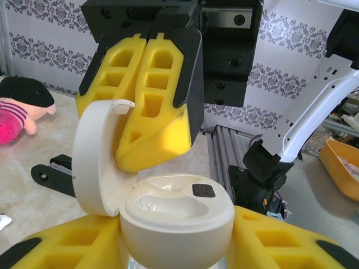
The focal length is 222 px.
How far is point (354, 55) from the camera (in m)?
0.331
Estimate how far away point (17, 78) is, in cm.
48.9
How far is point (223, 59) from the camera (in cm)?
13.3
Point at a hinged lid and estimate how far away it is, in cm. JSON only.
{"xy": [95, 162], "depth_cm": 6.4}
